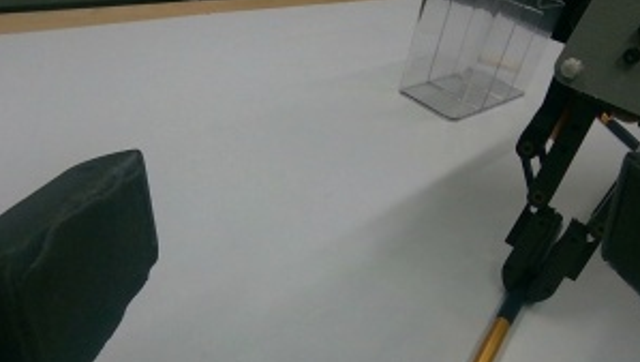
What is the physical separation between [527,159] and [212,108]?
208mm

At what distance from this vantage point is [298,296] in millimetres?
198

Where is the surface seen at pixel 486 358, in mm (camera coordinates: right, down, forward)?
(65, 69, 175)

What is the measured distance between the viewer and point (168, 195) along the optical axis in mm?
239

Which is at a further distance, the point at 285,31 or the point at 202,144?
the point at 285,31

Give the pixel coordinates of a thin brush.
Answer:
(486,352)

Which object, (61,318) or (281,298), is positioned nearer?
(61,318)

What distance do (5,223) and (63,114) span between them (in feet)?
0.83

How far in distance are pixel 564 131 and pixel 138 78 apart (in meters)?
0.28

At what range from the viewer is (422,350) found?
18.4cm

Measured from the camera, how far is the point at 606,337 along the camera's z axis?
20.2 centimetres

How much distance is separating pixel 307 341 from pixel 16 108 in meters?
0.23

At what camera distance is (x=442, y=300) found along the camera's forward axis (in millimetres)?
207

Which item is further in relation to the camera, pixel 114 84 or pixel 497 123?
pixel 497 123

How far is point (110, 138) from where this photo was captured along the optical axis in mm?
273

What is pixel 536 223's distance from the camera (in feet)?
0.66

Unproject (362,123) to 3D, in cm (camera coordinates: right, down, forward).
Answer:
(3.2, -4.2, 33.8)

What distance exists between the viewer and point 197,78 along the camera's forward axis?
0.36 m
